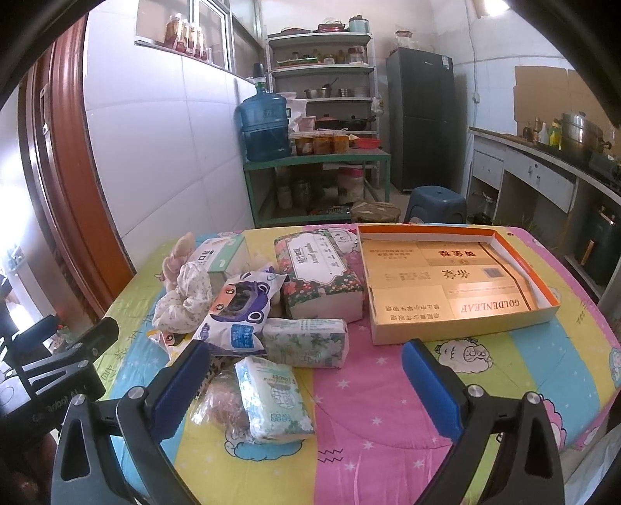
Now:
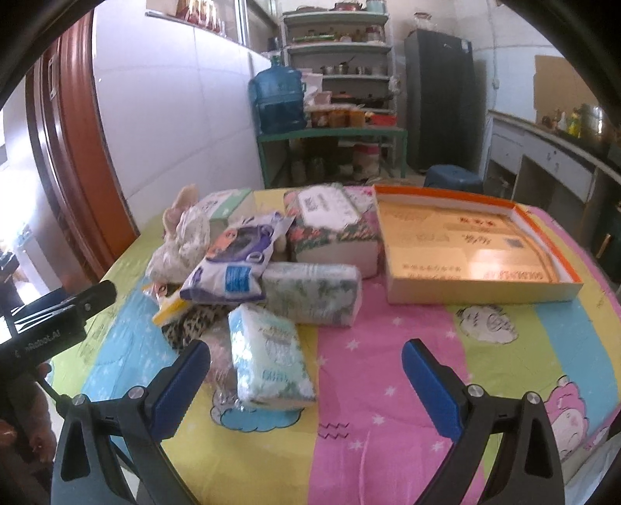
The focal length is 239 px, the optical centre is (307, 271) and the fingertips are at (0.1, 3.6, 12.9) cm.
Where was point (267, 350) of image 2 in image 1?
[272, 397]
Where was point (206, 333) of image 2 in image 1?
[216, 380]
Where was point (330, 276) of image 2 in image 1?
[321, 330]
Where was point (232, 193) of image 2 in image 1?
[226, 241]
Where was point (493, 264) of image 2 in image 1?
[471, 298]
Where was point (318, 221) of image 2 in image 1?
[308, 275]
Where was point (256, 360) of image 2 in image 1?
[264, 406]
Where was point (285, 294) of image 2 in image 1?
[284, 347]
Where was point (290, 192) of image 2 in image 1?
[281, 240]
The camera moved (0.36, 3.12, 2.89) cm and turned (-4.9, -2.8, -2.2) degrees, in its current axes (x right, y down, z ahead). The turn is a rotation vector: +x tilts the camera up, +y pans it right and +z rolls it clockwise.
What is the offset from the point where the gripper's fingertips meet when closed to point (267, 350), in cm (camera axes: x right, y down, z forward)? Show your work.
Match in image 1: (272, 397)
Lens distortion: too large to triangulate
Estimated depth ≈ 14.6 cm
Right of the camera ≈ -2.6 cm
Down from the camera ≈ 5.1 cm
From the fingertips = (right, down, depth) - fingertips = (-2.6, 5.1, 14.6) - (0.1, 3.6, 12.9) = (-2.7, 1.5, 1.7) cm
Is that point where the fingertips would close? no
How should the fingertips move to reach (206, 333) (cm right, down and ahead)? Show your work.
Match in image 1: (216, 380)
Lens distortion: too large to triangulate
Estimated depth ≈ 18.2 cm
Right of the camera ≈ -8.4 cm
Down from the camera ≈ 5.2 cm
From the fingertips = (right, down, depth) - fingertips = (-8.4, 5.2, 18.2) - (0.1, 3.6, 12.9) = (-8.5, 1.6, 5.3) cm
Is that point where the fingertips would close? no
